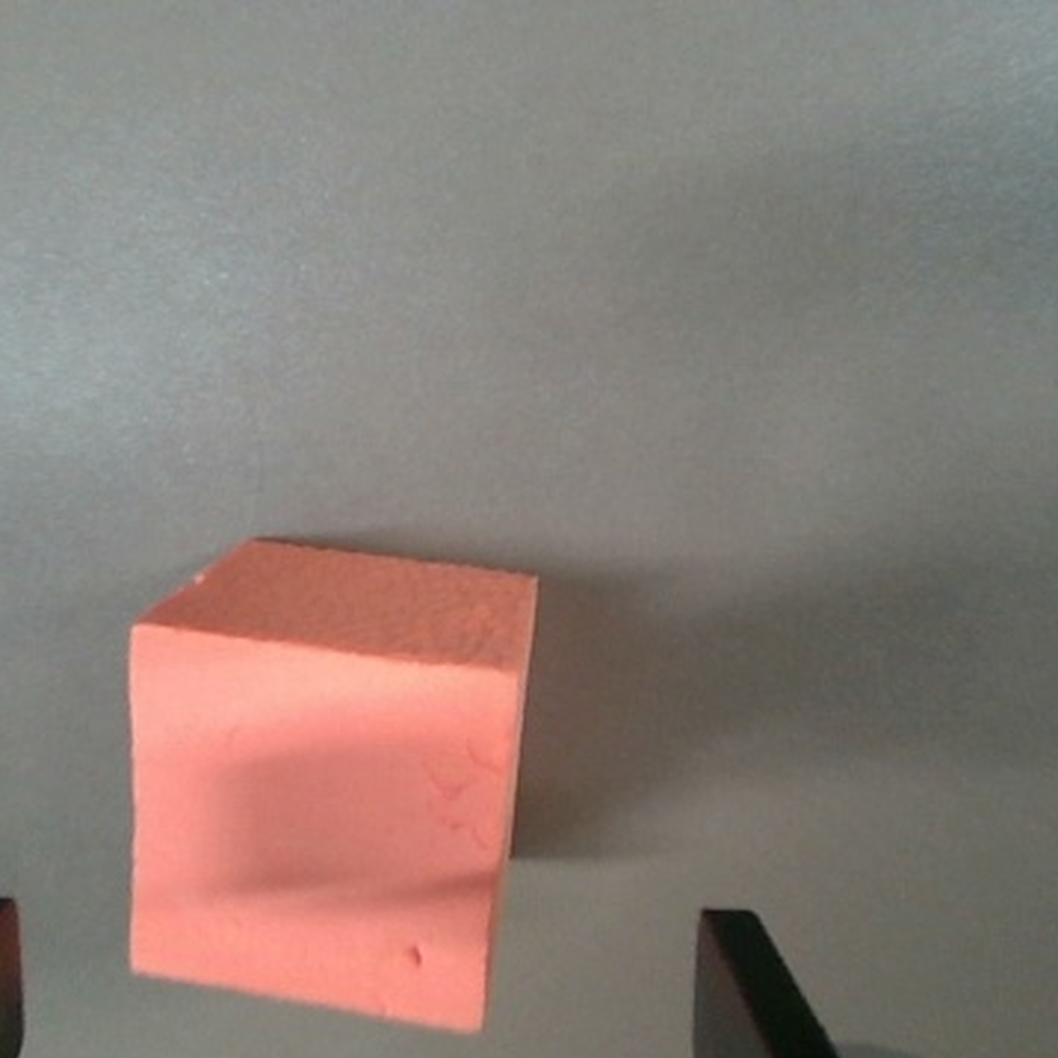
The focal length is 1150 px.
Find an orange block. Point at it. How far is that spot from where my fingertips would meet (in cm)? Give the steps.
Where the fingertips would meet: at (360, 966), depth ≈ 16.4 cm
Orange block: at (329, 778), depth ≈ 17.6 cm
Forward = object depth − fingertip depth = 17.6 − 16.4 = 1.2 cm
Right of the fingertips ≈ -0.5 cm
Down from the fingertips ≈ -2.4 cm
Straight-line distance = √(forward² + right² + down²) = √(1.2² + (-0.5)² + (-2.4)²) = 2.7 cm
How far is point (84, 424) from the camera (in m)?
0.23
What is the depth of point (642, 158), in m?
0.20
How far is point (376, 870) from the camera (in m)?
0.18
